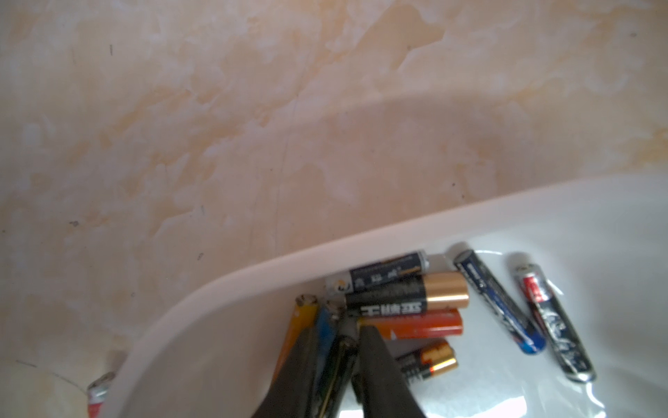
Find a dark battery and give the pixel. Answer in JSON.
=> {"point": [336, 364]}
